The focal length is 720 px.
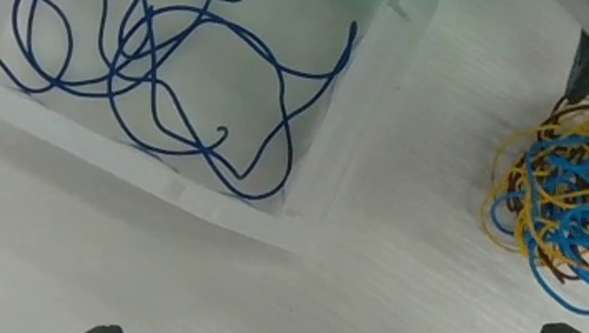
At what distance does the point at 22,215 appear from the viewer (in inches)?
13.14

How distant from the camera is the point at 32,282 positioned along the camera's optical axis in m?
0.33

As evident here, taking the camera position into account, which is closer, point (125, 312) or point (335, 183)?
point (335, 183)

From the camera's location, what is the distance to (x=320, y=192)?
292mm

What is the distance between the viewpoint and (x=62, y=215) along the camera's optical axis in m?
0.33

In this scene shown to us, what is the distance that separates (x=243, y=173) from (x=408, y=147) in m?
0.08

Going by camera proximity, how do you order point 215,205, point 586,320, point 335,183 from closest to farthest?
point 215,205, point 335,183, point 586,320

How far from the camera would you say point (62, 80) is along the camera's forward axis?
333 mm

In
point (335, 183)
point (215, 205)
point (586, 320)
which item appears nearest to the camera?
point (215, 205)

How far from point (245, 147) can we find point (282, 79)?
34mm

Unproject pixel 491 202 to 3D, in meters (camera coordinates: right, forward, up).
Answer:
(0.091, 0.326, -0.017)

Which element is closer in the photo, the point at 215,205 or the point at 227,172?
the point at 215,205

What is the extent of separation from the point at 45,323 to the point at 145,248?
0.189 ft

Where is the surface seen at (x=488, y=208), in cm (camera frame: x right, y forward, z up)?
(9.0, 32.7, -2.0)

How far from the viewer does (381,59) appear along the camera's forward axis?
0.968 feet

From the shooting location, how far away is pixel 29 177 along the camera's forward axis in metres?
0.34

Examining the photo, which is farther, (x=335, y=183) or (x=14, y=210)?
(x=14, y=210)

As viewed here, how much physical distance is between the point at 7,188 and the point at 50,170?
0.02 meters

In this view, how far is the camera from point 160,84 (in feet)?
1.09

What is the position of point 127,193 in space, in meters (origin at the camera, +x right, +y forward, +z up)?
(-0.076, 0.333, -0.013)

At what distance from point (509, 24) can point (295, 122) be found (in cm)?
10.8

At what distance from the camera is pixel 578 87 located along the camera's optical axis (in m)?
0.26

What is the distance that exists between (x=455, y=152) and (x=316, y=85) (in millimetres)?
70
